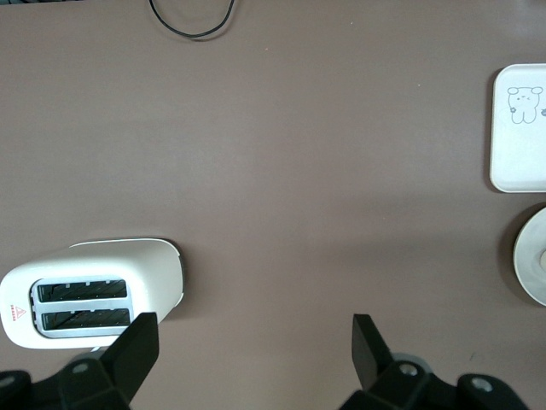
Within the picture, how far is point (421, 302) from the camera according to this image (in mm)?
615

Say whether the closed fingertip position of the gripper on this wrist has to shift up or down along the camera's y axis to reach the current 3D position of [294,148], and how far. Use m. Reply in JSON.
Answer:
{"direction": "up", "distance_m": 0.172}

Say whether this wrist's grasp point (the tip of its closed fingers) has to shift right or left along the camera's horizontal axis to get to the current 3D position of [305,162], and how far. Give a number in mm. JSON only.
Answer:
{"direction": "right", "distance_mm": 65}

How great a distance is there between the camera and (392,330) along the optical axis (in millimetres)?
620

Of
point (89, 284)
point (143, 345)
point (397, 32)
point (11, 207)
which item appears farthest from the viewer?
point (11, 207)

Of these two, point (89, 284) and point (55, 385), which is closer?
point (55, 385)

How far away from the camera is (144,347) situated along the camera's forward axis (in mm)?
135

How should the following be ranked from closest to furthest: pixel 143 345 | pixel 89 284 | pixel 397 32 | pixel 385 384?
pixel 385 384 < pixel 143 345 < pixel 89 284 < pixel 397 32

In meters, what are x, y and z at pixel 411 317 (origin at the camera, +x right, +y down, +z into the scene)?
(0.255, 0.204, 0.617)

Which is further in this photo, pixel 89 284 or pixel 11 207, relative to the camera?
pixel 11 207

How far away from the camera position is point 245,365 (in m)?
0.63

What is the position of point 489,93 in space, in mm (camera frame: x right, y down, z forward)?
(380, -205, 582)

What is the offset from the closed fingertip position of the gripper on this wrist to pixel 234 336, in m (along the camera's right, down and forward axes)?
(-0.069, 0.180, 0.465)

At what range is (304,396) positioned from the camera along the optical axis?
0.63 meters

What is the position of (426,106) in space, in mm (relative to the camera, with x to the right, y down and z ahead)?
(269, -183, 587)

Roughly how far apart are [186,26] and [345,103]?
31.6 centimetres

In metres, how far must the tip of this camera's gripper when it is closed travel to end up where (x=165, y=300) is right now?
0.41

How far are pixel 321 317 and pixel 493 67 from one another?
0.54m

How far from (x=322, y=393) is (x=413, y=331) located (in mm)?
209

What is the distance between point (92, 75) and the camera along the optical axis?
0.60 metres

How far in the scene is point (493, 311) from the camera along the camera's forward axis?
613 millimetres

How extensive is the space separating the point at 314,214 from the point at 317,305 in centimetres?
17.1

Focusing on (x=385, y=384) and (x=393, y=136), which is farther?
(x=393, y=136)

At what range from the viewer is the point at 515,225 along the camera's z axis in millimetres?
600

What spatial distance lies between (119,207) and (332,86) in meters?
0.45

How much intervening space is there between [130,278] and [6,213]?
1.170ft

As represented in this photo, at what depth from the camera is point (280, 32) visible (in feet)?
1.92
